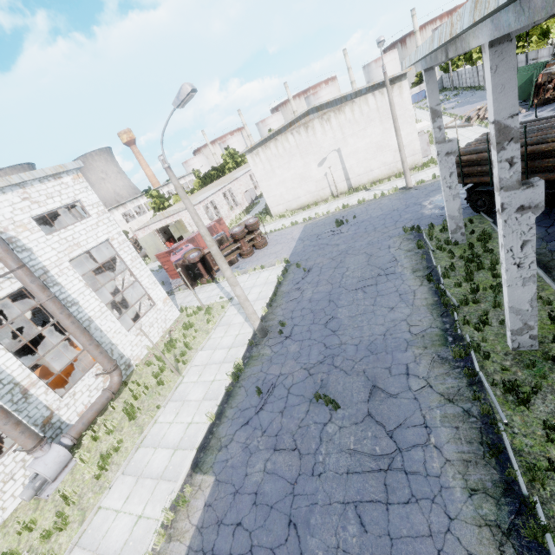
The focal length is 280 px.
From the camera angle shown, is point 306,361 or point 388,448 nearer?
point 388,448

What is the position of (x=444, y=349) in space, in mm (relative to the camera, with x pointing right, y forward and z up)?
(5423, 9016, -2353)

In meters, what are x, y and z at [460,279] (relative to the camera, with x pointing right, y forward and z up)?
(7.53, 11.45, -0.09)

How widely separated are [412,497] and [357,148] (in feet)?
91.1

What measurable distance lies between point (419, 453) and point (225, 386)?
7.48m

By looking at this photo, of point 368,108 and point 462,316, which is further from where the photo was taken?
point 368,108

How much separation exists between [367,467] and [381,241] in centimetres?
1297

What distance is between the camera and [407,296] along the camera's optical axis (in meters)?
11.9

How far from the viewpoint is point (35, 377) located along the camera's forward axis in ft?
40.7

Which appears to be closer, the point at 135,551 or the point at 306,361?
the point at 135,551

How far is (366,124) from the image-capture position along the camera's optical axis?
26.0 m

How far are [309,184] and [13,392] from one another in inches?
1101

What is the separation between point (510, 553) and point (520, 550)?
191 mm

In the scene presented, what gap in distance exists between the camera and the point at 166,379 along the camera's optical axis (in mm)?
13688

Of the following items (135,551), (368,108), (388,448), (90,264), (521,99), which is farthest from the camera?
(521,99)

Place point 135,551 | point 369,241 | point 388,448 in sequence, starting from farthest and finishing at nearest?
point 369,241
point 135,551
point 388,448

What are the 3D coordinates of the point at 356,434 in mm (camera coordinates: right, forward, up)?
(2260, 7902, -4457)

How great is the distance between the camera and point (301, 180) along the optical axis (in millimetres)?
30266

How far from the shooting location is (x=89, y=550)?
827 cm

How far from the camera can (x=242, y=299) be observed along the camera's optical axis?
41.7 ft

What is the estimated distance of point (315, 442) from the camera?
26.9ft

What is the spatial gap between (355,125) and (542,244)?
20202 mm

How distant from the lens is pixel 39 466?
10.8 m
